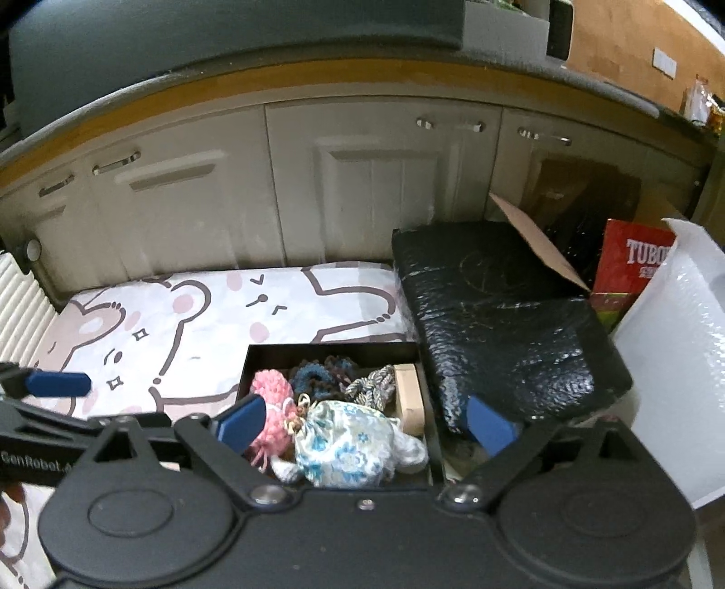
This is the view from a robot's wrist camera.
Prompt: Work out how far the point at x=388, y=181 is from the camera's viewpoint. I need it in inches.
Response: Approx. 19.6 inches

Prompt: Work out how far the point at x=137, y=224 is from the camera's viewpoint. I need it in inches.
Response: Approx. 19.3 inches

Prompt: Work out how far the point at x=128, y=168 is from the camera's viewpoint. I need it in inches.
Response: Approx. 16.2 inches

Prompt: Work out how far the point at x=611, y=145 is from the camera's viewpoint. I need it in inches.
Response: Approx. 17.4 inches

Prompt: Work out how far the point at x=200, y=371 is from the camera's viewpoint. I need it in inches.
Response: Approx. 16.7 inches

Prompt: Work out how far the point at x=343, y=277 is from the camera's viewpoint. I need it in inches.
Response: Approx. 22.3 inches

